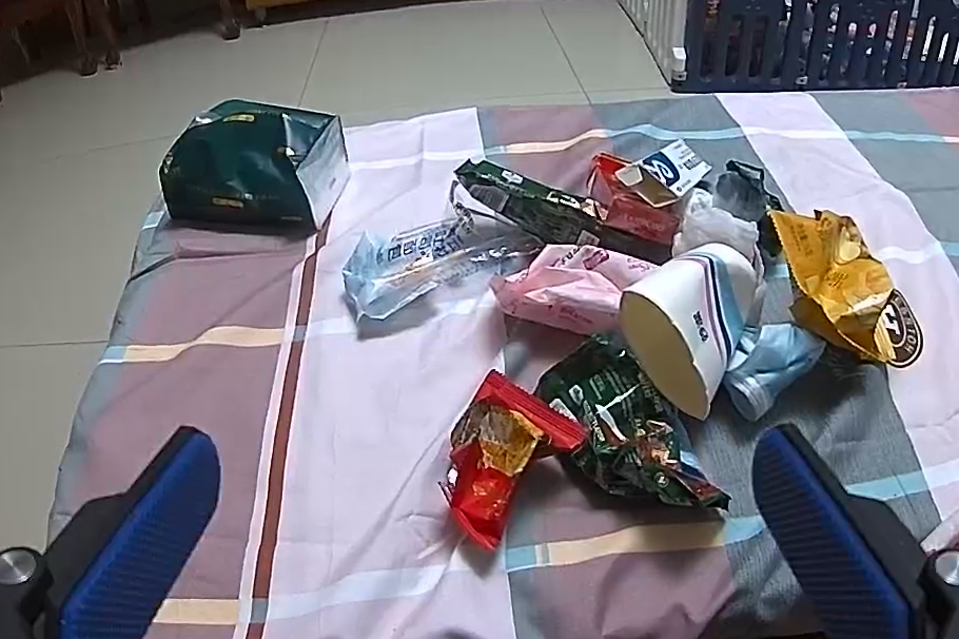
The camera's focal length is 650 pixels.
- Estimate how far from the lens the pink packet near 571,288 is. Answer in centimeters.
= 41.5
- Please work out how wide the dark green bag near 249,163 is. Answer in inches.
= 4.2
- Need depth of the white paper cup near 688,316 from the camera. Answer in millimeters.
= 336
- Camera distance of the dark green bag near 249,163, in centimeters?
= 52.3
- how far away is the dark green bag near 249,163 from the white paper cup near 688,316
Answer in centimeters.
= 37.8
